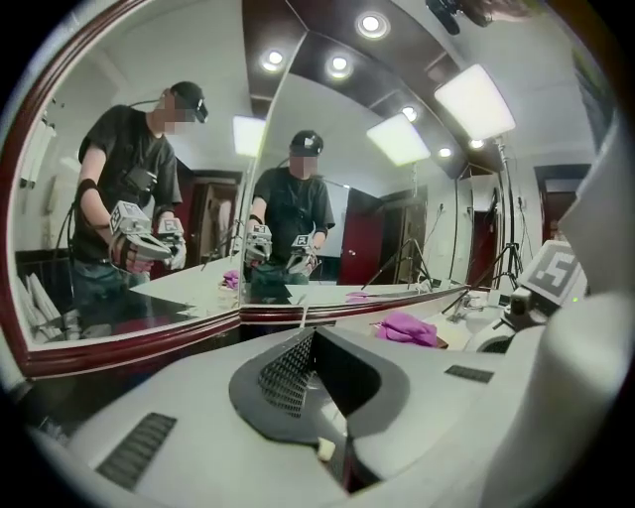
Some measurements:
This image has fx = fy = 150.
the point at (438, 317) z distance from camera: 58.6 centimetres.
estimated 3D distance, the point at (358, 218) to the point at (265, 347): 204.2 centimetres.
the point at (435, 198) depth beyond the point at (410, 252): 39.3 centimetres.
dist the point at (438, 317) to the point at (414, 241): 52.4 centimetres.
farther from camera (the point at (358, 218) vs the point at (265, 347)): The point at (358, 218).
the point at (414, 241) depth estimate: 90.8 centimetres.
the point at (335, 310) depth value: 36.4 centimetres.
